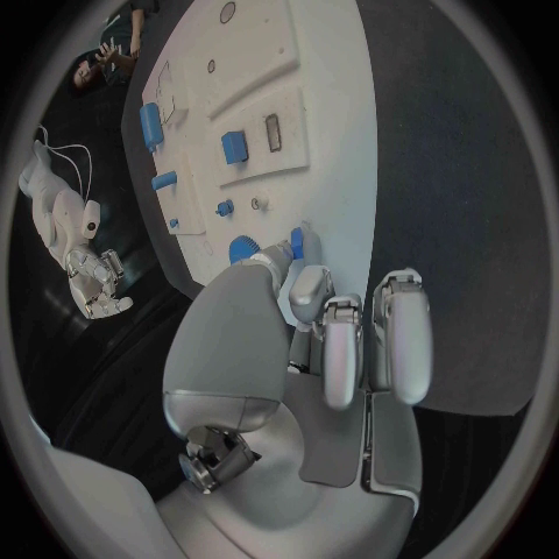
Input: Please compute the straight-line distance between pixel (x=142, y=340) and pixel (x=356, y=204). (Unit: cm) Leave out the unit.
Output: 106.5
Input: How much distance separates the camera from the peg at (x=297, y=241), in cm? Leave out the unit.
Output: 12.5
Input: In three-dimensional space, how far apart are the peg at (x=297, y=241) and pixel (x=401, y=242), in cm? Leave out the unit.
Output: 8.3
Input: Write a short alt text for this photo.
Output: A fisheye view past a grey robot hand reaching over a pale table with blue parts and boards with holes.
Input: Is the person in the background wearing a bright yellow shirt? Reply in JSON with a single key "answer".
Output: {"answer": "no"}
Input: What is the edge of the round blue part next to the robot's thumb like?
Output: Its edge is ridged with small teeth, like a gear.
